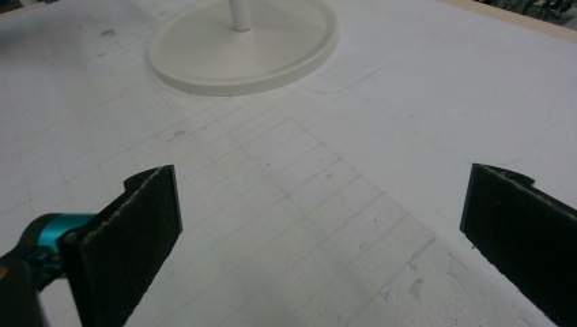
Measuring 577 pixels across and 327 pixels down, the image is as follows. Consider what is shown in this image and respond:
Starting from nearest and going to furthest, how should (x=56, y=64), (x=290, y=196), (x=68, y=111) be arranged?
(x=290, y=196)
(x=68, y=111)
(x=56, y=64)

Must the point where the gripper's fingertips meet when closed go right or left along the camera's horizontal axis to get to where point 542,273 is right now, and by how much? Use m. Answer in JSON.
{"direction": "right", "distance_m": 0.048}

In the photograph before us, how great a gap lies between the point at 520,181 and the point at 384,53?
248 mm

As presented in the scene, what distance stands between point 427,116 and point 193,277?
201mm

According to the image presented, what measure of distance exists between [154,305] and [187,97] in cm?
18.1

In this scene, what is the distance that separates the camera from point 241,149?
22.3cm

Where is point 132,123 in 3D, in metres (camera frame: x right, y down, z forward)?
(-0.133, -0.035, 0.253)

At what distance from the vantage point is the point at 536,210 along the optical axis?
0.220 feet

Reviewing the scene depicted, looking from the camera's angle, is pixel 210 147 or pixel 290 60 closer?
pixel 210 147

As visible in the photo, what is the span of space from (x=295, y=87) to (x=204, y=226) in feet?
0.488

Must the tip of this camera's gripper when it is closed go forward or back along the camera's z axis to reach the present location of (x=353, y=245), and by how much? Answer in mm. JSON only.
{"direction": "forward", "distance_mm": 55}

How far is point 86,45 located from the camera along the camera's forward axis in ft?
1.173

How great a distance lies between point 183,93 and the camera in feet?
0.904

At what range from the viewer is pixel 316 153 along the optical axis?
21.4cm

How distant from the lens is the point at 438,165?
0.650ft

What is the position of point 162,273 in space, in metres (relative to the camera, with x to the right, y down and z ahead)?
(-0.070, 0.061, 0.164)

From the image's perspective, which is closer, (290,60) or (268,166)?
(268,166)

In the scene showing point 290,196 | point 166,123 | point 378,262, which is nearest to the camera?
point 378,262

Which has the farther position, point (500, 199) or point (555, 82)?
point (555, 82)

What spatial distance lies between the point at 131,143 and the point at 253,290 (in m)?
0.158

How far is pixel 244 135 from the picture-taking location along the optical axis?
23.2 centimetres

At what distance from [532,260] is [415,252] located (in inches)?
3.86

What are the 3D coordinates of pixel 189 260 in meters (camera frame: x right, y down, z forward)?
(-0.056, 0.055, 0.168)

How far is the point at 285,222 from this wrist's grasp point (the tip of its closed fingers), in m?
0.073

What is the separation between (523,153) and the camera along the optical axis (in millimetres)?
198

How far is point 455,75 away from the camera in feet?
0.854

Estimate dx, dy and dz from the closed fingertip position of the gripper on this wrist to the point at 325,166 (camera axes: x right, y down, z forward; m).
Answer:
(0.018, -0.006, 0.093)
